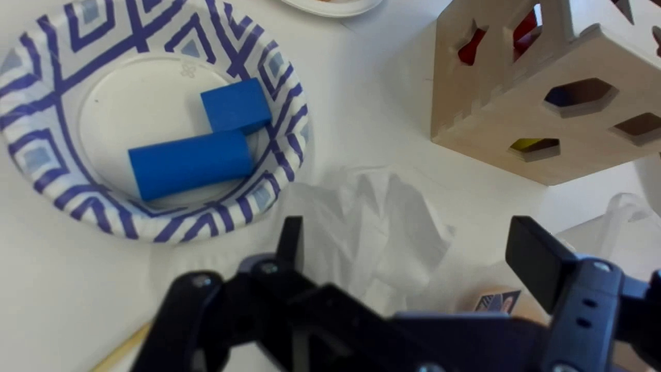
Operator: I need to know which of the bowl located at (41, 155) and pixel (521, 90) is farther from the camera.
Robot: pixel (521, 90)
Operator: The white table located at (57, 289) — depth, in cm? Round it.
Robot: approximately 19 cm
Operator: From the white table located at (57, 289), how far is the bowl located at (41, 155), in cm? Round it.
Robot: approximately 7 cm
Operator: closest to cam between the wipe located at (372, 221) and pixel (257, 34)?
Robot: the wipe located at (372, 221)
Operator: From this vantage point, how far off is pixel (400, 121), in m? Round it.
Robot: approximately 0.31 m
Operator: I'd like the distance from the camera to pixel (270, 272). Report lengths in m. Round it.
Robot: approximately 0.11 m
